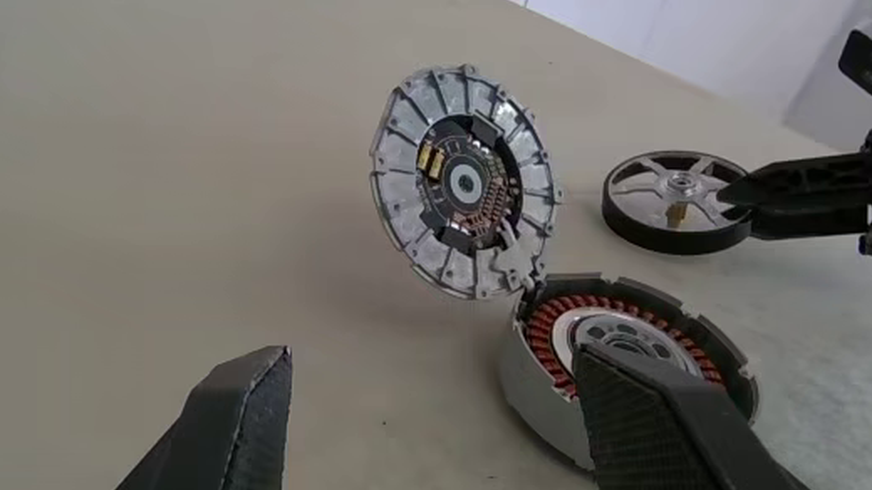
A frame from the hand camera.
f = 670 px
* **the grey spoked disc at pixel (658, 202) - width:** 62 millimeters
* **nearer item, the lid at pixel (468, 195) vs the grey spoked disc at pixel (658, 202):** the lid
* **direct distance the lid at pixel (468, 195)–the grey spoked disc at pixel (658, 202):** 172 millimeters
